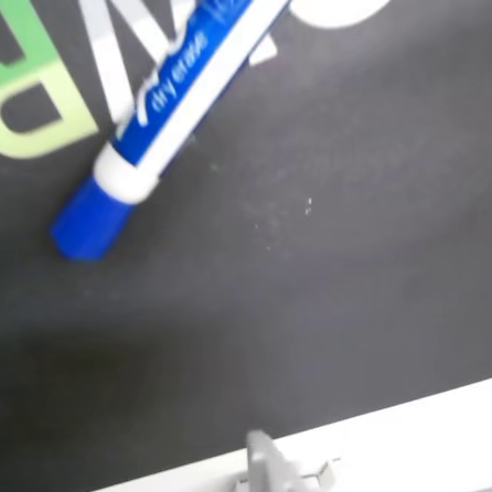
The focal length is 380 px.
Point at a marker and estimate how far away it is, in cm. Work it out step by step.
Location: (223, 30)
Opposite edges: (135, 98), (188, 136)
Apparent size = sqrt((188 - 135)^2 + (136 - 98)^2) = 65 px
True size ≈ 1.6 cm
Depth = focal length * true size / apparent size = 380 * 1.6 / 65 = 9.4 cm
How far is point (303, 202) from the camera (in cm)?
13.0
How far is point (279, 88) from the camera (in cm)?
11.0
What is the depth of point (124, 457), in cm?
20.6
